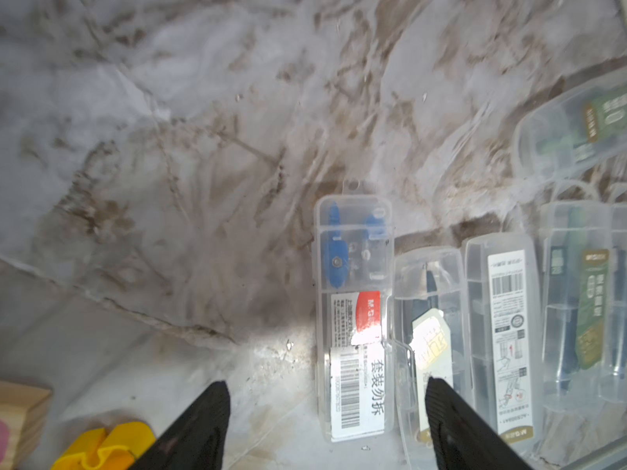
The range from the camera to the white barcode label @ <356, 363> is 14 cm.
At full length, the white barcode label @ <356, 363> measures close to 5 cm.
